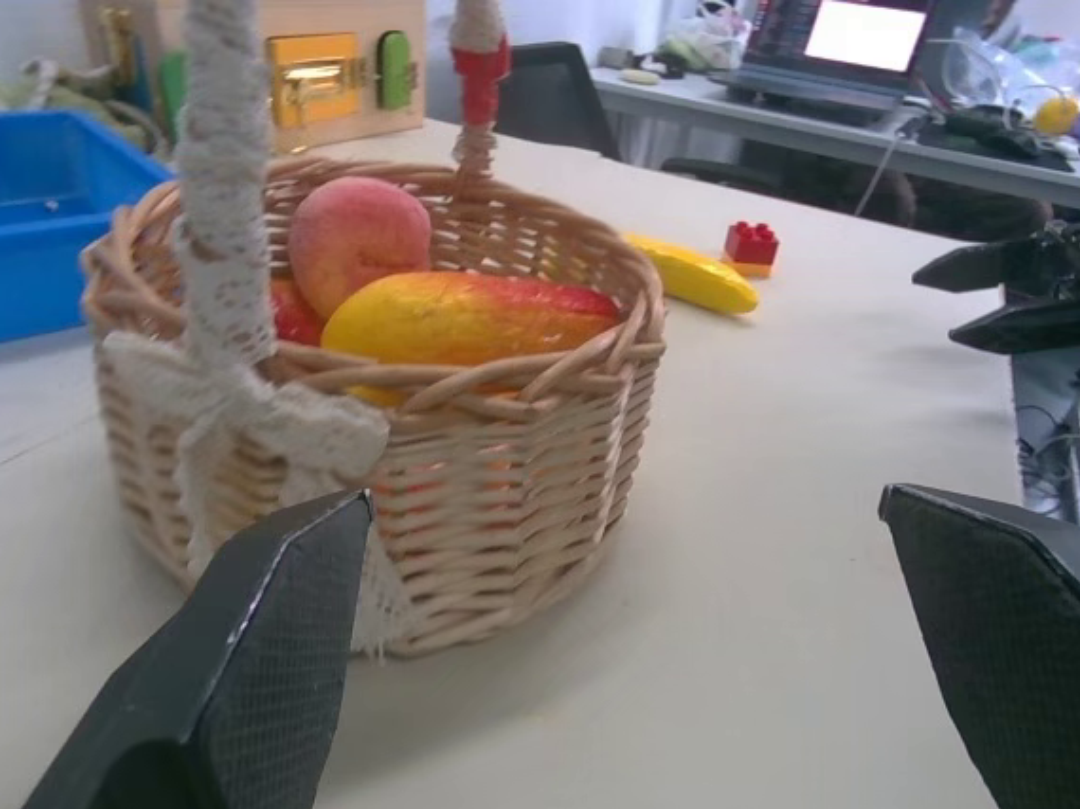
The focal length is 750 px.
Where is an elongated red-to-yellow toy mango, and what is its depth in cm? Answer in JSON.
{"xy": [423, 317], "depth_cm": 25.3}
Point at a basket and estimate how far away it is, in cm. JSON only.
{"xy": [499, 465], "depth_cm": 20.0}
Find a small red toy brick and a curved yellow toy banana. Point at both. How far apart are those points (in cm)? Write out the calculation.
Small red toy brick: pixel (753, 245), depth ≈ 56.4 cm
Curved yellow toy banana: pixel (698, 279), depth ≈ 50.9 cm
Offset across the image ≈ 6.6 cm
Depth offset = 56.4 - 50.9 = 5.5 cm
Total distance = √(offset across the image² + depth offset²) = √(6.6² + 5.5²) = 8.6 cm
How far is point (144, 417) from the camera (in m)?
0.20
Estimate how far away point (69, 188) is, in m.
0.55
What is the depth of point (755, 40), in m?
1.36
